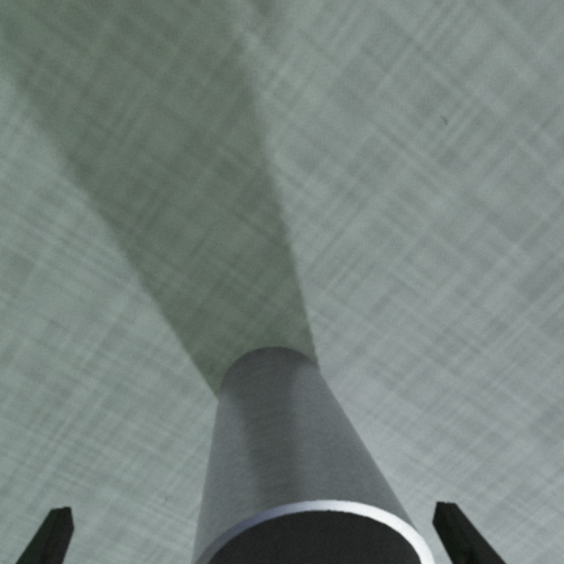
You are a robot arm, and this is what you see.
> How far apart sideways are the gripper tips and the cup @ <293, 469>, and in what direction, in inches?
Right: 0.4in
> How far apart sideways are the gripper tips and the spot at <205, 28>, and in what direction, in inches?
Left: 0.5in
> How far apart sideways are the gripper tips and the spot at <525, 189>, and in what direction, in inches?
Right: 4.5in
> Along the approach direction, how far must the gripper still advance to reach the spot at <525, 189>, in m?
0.086m
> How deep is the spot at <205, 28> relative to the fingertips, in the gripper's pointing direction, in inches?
3.3in
